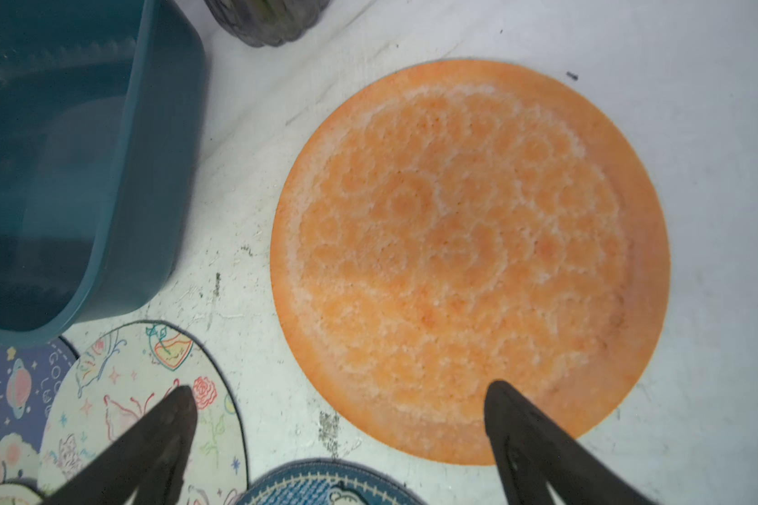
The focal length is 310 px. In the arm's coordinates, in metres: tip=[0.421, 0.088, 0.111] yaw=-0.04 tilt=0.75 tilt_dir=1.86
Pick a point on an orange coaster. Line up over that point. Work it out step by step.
Orange coaster: pixel (468, 252)
Where the gripper would land: (384, 359)
Error right in the image ≈ 0.050 m
Error up in the image ≈ 0.056 m
Image right, in the arm's axes = (cos(yaw), sin(yaw)) = (cos(-0.04), sin(-0.04)) = (0.999, -0.040)
Image up, in the arm's axes = (-sin(yaw), cos(yaw)) = (0.040, 0.999)
Move = error right · image right + error up · image up = 0.050 · (0.999, -0.040) + 0.056 · (0.040, 0.999) = (0.052, 0.054) m
New position = tip + move = (0.421, 0.088) + (0.052, 0.054) = (0.473, 0.142) m
Distance to move = √(0.052² + 0.054²) = 0.075 m
Already lined up (within 0.02 m)? 0.075 ≥ 0.02, so no
